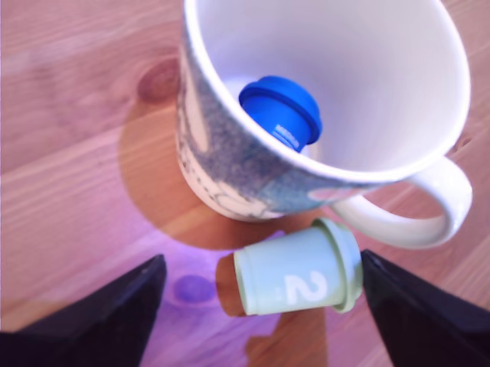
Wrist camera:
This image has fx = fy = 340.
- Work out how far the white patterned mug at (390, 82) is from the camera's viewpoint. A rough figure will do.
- The camera sees the white patterned mug at (390, 82) at a depth of 12 centimetres.
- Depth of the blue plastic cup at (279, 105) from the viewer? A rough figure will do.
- From where the picture was taken, the blue plastic cup at (279, 105) is about 13 centimetres away.
